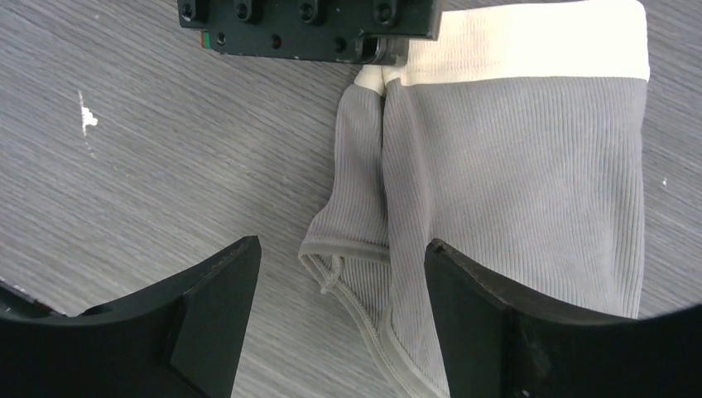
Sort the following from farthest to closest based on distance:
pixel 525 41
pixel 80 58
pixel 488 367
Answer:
pixel 80 58, pixel 525 41, pixel 488 367

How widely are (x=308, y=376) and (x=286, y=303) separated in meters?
0.041

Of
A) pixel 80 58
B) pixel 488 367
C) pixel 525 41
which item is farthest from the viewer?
pixel 80 58

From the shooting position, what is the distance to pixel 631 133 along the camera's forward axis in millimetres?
165

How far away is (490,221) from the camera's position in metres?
0.170

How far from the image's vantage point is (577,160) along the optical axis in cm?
16.8

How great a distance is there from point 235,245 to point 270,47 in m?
0.070

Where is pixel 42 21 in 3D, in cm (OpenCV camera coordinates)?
(-16.1, -9.6, 18.8)

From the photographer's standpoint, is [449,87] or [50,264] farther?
[50,264]

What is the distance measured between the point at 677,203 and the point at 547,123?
86 mm

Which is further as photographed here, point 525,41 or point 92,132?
point 92,132

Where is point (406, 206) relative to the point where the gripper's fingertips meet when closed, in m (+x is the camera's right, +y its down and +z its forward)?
(0.031, -0.016, 0.019)

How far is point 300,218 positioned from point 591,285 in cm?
15.0

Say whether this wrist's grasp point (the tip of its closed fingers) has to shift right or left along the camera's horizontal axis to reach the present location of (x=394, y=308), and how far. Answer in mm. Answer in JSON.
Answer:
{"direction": "right", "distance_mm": 27}

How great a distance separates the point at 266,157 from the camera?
186 mm

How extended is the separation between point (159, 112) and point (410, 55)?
0.433ft

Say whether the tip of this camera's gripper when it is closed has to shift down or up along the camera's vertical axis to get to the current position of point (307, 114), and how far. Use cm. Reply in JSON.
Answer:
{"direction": "up", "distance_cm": 6.4}

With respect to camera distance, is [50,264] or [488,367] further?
[50,264]

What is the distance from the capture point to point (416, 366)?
0.605 feet

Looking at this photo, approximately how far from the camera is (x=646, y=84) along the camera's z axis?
0.541 ft

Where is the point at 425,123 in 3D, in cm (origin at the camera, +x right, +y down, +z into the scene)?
(3.8, -3.9, 17.3)

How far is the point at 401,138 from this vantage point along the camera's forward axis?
0.171 metres

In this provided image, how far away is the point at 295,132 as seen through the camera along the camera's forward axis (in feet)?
0.609

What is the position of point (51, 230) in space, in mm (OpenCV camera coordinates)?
(-158, 15, 190)

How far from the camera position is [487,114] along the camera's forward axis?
0.167m

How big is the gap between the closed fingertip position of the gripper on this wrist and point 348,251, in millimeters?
31

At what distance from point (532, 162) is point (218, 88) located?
0.527 feet
